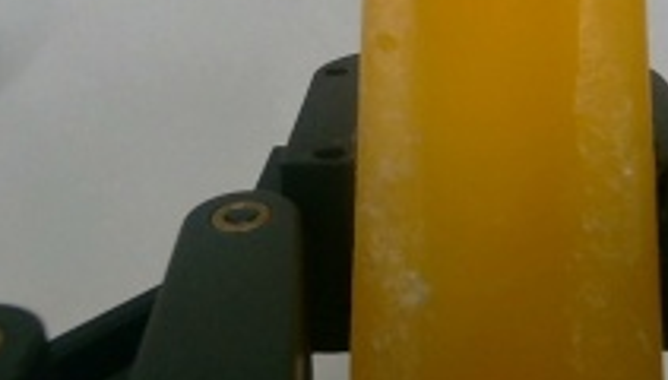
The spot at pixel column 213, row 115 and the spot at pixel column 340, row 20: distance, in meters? 0.047 m
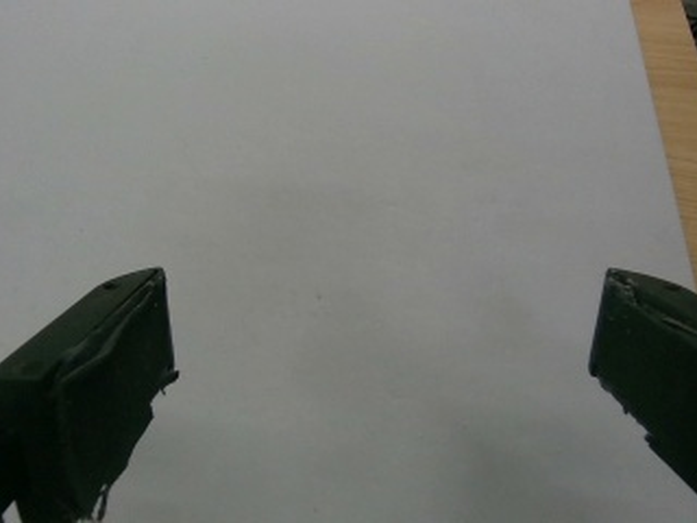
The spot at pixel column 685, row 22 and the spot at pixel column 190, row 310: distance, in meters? 0.300 m
